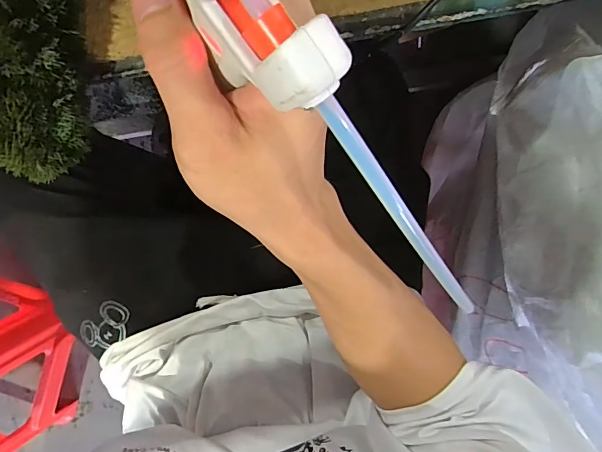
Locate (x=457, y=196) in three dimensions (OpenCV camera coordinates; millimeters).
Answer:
(244, -46, 660)

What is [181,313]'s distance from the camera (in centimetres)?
47.3

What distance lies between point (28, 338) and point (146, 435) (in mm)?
665

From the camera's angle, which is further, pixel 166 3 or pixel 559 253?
pixel 559 253

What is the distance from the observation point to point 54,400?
1022 mm

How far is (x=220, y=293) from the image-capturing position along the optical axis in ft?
1.579

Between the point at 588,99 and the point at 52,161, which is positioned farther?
the point at 588,99

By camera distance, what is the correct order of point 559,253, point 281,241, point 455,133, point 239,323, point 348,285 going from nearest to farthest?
point 281,241 → point 348,285 → point 559,253 → point 239,323 → point 455,133

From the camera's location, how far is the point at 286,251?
8.47 inches

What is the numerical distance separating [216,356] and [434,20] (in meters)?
0.396

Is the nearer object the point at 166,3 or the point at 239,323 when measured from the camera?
the point at 166,3

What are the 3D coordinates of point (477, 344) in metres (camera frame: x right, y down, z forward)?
(0.231, 0.156, 0.554)

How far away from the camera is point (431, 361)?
0.957 feet

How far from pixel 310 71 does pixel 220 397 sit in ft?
1.286

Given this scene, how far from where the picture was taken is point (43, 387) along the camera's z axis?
3.190 ft

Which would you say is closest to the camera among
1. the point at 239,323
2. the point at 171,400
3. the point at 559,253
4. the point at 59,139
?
the point at 59,139

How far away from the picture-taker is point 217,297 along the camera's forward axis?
18.76 inches

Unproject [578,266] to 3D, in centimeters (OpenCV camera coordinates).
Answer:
(25.3, 3.7, 38.7)

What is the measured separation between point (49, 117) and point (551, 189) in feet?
1.448

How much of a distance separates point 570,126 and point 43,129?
17.48 inches

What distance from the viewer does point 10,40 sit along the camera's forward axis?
0.267 metres

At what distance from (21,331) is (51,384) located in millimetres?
203

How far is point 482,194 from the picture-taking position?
58.6 cm
